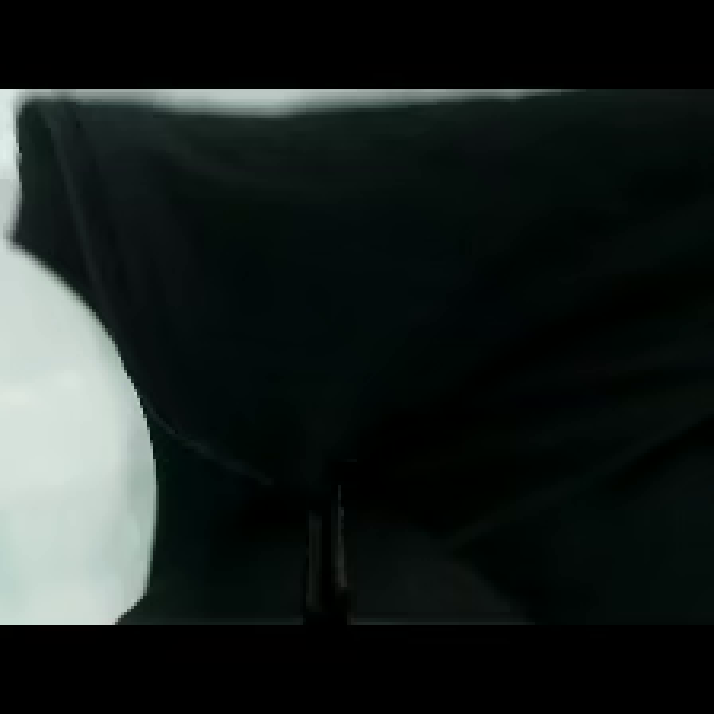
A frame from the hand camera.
What is the distance between the camera and pixel column 119, row 192?
1: 1104mm
2: 107mm
3: 233mm
4: 507mm
Answer: 3
does pixel column 167, row 323 exceed 400mm in distance from the camera
1: No
2: Yes
Answer: 1
Straight-line distance, pixel column 167, row 323 to pixel column 132, row 377?
1: 21mm
2: 38mm
Answer: 1
Tell me the distance between pixel column 58, row 594 and pixel column 90, row 135.
1: 69mm
2: 149mm
Answer: 2
Compute the norm of the vector from pixel column 374, row 116 to pixel column 215, row 278.
1: 72mm
2: 102mm
Answer: 1
What is the depth value of pixel column 132, row 377?
1: 245mm
2: 425mm
3: 740mm
Answer: 1
Estimate how far from the lens pixel column 90, row 135 is.
1: 228mm
2: 463mm
Answer: 1
Is distance camera to pixel column 374, row 116 smaller than 400mm?
1: Yes
2: No
Answer: 1
